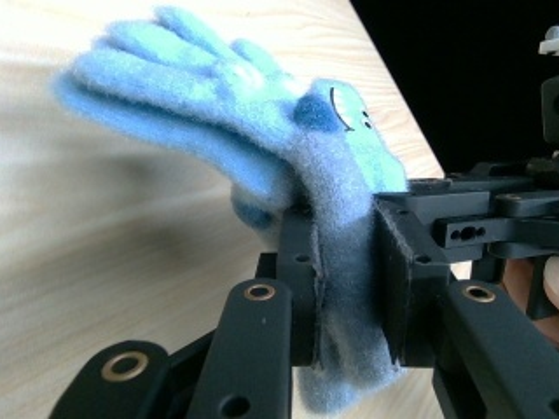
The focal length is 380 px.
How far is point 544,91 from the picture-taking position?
16.5cm

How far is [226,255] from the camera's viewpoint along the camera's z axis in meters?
0.170

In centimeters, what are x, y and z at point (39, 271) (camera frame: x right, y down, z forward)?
(-7.2, 1.9, 12.1)

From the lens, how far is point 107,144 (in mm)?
154

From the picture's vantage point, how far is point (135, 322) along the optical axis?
133mm

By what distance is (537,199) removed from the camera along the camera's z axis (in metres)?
0.114

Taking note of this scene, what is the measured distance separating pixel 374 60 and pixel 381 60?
0.023 metres

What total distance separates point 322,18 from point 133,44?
322 millimetres

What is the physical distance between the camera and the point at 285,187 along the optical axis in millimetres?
91

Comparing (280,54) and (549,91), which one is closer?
(549,91)

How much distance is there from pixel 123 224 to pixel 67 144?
3.5cm

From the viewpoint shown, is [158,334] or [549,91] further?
[549,91]

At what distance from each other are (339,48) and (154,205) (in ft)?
0.934

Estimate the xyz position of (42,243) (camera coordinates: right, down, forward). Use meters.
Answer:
(-0.074, 0.011, 0.125)

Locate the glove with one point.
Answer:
[207,96]

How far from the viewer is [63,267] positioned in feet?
0.412

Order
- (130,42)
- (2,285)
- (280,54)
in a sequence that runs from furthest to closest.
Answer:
(280,54), (2,285), (130,42)

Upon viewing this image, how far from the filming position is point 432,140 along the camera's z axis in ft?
1.581
